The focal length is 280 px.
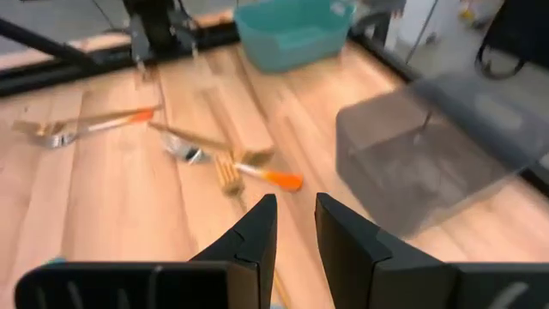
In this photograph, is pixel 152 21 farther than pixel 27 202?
Yes

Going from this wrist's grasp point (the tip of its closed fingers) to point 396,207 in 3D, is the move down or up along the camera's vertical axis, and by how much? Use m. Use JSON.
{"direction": "down", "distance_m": 0.029}

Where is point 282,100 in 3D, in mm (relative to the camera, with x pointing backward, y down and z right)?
(-453, -90, 16)

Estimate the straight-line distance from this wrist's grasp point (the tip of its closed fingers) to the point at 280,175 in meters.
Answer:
0.242

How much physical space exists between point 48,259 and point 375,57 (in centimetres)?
57.1

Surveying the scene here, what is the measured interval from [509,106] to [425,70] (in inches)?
71.69

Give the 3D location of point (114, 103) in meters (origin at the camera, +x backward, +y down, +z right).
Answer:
(-0.471, -0.090, -0.270)

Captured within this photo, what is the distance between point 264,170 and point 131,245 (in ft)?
0.570

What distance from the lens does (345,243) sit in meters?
0.076

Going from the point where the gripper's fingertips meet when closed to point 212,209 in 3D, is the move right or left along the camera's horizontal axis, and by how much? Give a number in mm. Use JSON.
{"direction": "left", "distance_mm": 82}

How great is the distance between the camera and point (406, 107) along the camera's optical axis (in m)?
0.358

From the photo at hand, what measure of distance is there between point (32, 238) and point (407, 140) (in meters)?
0.477

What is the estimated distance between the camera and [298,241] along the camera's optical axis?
296mm

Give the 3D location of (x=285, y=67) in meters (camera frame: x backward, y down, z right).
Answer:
(-0.496, -0.159, 0.022)

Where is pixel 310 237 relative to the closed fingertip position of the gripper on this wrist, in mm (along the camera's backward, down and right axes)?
(-190, 68, 29)

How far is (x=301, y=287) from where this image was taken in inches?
10.46

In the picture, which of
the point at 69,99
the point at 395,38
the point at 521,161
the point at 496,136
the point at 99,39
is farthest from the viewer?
the point at 395,38

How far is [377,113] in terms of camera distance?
1.118 ft

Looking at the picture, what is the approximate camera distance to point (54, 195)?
0.351 metres

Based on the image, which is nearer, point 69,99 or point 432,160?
point 432,160

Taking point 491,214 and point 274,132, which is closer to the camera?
point 491,214

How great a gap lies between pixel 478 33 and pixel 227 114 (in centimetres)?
258.0

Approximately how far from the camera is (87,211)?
0.333m

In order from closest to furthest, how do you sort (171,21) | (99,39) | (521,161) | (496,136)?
(521,161)
(496,136)
(171,21)
(99,39)

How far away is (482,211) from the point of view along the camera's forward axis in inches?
12.11

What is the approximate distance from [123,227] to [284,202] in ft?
0.615

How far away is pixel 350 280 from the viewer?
74mm
